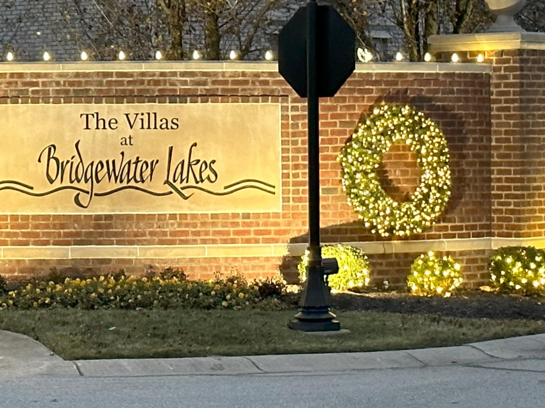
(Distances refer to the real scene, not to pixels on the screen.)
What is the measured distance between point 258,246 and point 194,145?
134 centimetres

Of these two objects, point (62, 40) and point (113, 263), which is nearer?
point (113, 263)

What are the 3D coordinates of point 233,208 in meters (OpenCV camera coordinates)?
(-0.43, 0.05, 17.34)

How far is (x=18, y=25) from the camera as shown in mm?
27155

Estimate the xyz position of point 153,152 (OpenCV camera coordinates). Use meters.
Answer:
(-1.33, -0.58, 17.20)

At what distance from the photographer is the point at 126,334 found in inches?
533

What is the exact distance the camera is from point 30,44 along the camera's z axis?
2717cm

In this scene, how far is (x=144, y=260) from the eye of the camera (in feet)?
56.2

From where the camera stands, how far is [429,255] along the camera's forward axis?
17665 millimetres

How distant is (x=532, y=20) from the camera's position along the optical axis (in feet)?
79.8

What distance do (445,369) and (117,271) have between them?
542cm

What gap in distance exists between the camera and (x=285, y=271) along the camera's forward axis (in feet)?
57.2

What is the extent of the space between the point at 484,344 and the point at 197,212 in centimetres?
455

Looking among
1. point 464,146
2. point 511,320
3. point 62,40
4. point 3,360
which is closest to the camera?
point 3,360

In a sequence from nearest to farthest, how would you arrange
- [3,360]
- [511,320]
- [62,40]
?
[3,360]
[511,320]
[62,40]

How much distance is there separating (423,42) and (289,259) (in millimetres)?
5330

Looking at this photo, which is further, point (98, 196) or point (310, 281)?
point (98, 196)

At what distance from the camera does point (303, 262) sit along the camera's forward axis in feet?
48.2

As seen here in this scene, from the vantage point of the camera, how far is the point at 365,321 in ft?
47.6

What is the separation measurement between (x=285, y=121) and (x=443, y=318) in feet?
11.6

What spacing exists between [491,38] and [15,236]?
5962mm

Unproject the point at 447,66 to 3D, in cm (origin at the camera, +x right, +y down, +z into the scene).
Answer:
(200, -158, 1794)
